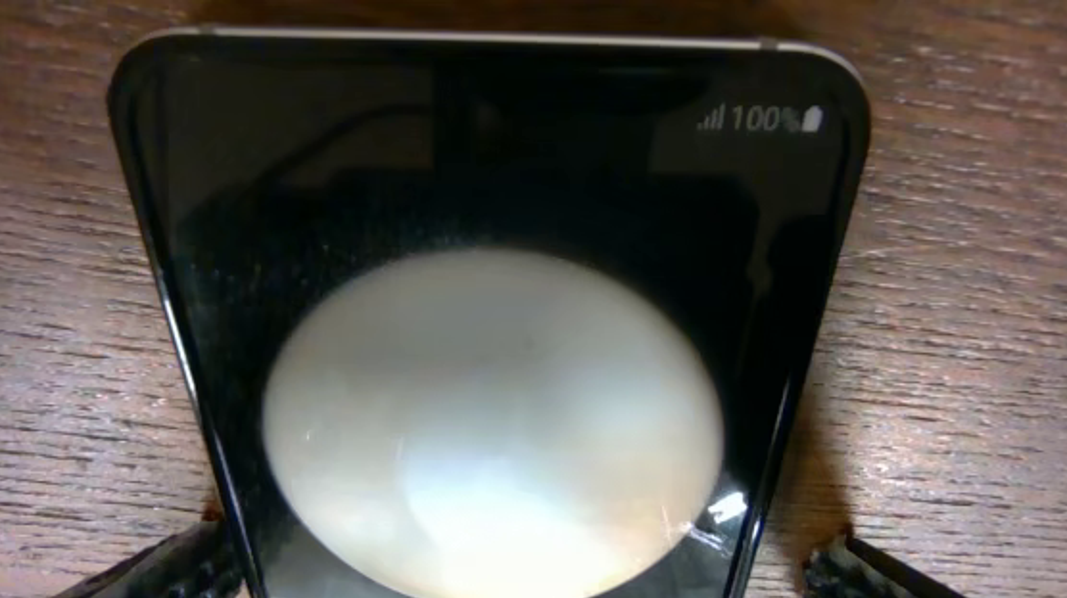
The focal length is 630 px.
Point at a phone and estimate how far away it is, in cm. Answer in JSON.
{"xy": [334, 152], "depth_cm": 6.3}
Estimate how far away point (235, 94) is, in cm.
6.0
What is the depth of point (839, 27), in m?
0.06
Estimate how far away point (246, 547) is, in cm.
8.9
